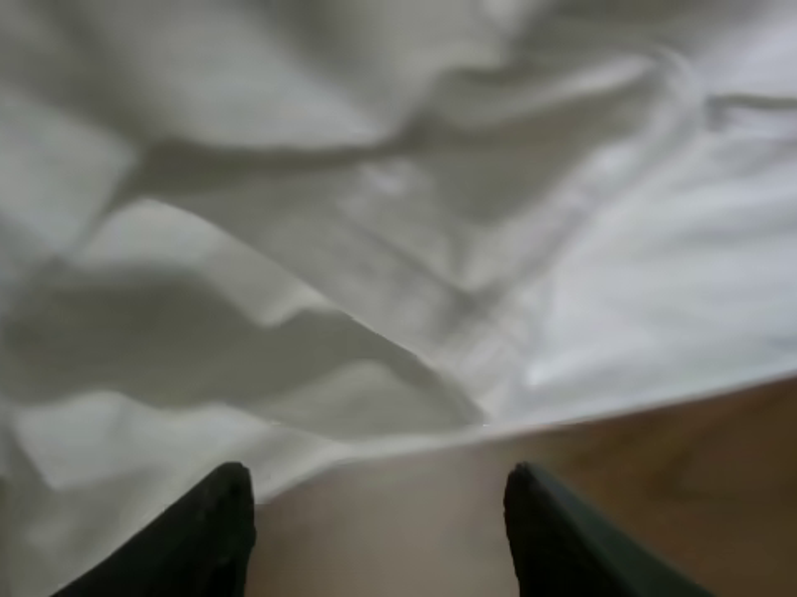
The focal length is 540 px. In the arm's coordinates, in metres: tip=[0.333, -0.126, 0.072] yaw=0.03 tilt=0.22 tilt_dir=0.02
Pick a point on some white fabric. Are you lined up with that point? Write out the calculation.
White fabric: pixel (331, 231)
Spot straight below the gripper: (322, 303)
Error right in the image ≈ 0.003 m
Error up in the image ≈ 0.023 m
Image right, in the arm's axes = (cos(yaw), sin(yaw)) = (cos(0.03), sin(0.03)) = (1.000, 0.030)
Image up, in the arm's axes = (-sin(yaw), cos(yaw)) = (-0.030, 1.000)
Move = error right × image right + error up × image up = 0.003 × (1.000, 0.030) + 0.023 × (-0.030, 1.000) = (0.002, 0.023) m
New position = tip + move = (0.333, -0.126) + (0.002, 0.023) = (0.335, -0.103) m
Distance to move = √(0.002² + 0.023²) = 0.023 m
Lined up (within 0.02 m)? 0.023 ≥ 0.02, so no
